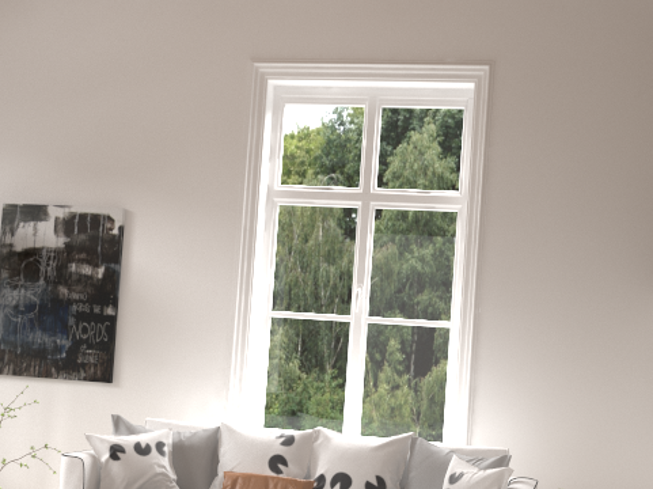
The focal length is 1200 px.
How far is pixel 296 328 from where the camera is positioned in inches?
245

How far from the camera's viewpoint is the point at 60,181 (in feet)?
20.9

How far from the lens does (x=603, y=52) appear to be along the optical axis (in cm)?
584

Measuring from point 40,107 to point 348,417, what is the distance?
2319 millimetres

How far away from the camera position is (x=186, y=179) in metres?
6.22

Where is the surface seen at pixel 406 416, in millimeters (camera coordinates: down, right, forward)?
(869, 405, 6058)

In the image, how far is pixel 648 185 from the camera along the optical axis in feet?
18.8

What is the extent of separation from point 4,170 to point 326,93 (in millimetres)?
1770

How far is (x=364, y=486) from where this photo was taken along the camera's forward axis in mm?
5066

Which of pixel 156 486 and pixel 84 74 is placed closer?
pixel 156 486

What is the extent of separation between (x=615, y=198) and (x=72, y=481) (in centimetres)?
282

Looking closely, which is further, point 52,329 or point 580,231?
point 52,329

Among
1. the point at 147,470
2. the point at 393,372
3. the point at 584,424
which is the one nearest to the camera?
the point at 147,470

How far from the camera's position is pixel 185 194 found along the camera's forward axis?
621 cm

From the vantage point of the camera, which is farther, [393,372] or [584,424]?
[393,372]

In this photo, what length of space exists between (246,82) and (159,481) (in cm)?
216

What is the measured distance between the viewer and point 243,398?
6060mm

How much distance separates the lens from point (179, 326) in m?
6.14

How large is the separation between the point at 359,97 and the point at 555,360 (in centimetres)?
169

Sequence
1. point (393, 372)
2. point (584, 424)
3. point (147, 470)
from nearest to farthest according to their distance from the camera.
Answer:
point (147, 470), point (584, 424), point (393, 372)

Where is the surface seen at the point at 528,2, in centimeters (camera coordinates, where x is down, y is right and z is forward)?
(-117, 98, 594)

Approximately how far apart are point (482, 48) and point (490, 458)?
210cm

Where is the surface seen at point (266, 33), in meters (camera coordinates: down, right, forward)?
(-1.07, -0.31, 6.21)
